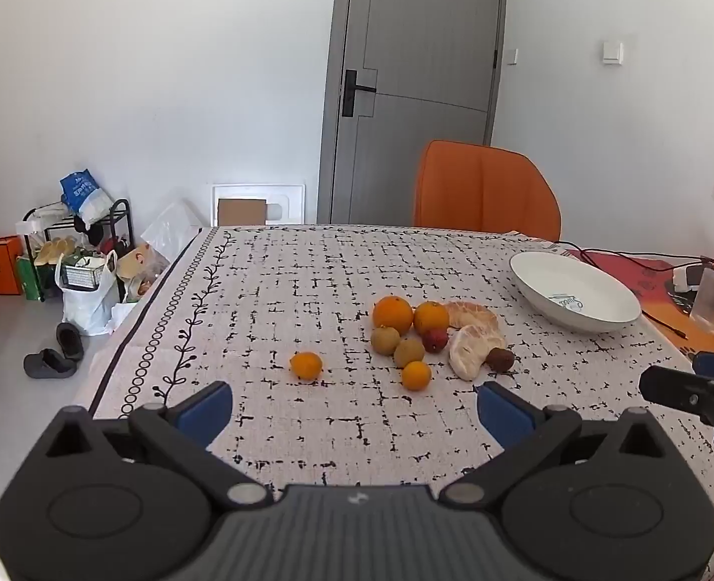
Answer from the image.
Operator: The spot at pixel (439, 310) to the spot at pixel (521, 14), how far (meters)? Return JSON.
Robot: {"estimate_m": 1.85}
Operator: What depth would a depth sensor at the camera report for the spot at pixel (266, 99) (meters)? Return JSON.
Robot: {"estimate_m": 1.57}
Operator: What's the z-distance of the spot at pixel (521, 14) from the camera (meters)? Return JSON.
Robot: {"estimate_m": 1.33}
